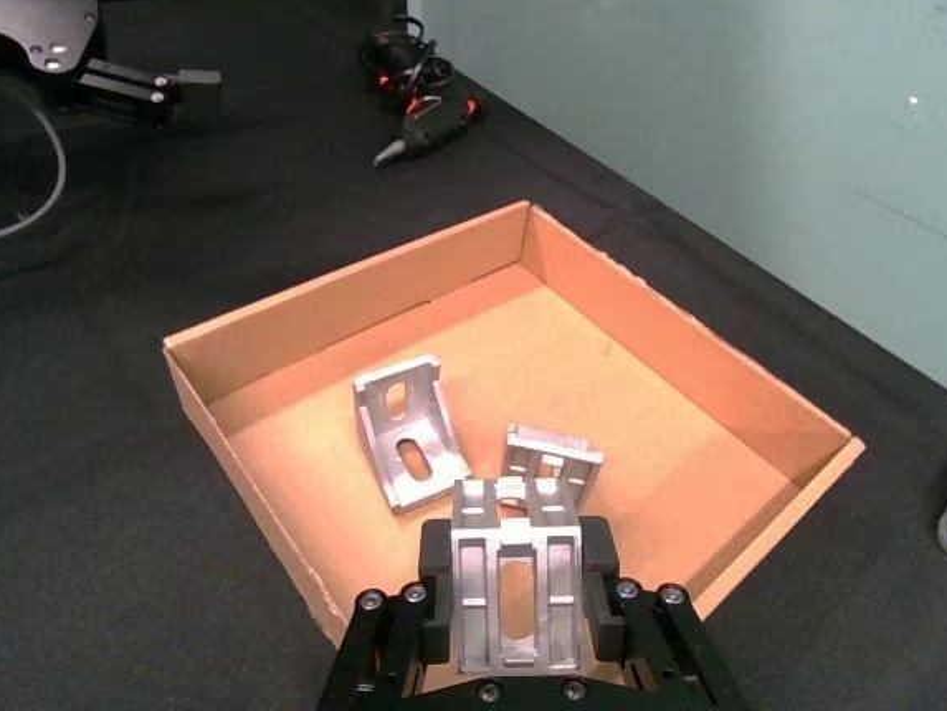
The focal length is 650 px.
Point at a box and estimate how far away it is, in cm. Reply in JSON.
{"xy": [551, 338], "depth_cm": 34.3}
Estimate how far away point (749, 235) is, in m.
0.721
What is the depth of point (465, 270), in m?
0.355
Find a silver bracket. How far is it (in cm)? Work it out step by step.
Pixel: (422, 425)
Edges: (391, 367), (429, 500)
Size in the image = sqrt((429 - 391)^2 + (500 - 367)^2) = 138 px
Physical size: about 5.5 cm
Distance from the camera = focal length * physical size / size in the image = 650 * 5.5 / 138 = 25.9 cm
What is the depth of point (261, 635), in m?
0.217
